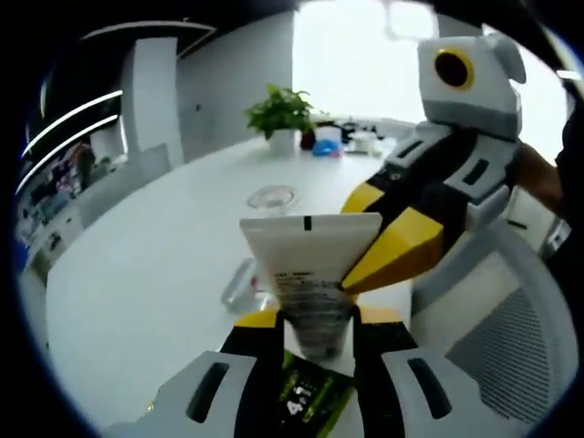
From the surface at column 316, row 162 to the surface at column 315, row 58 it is 1.771 m.
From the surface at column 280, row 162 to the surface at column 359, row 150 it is 0.436 m.
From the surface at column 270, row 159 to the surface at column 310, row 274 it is 0.857 m.
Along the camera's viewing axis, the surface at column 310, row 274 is 0.084 m out.
